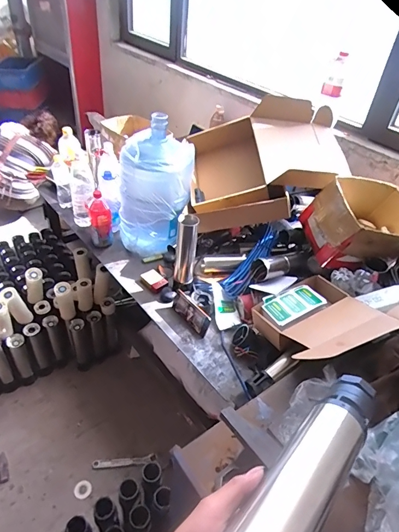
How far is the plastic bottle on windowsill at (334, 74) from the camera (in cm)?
157.1
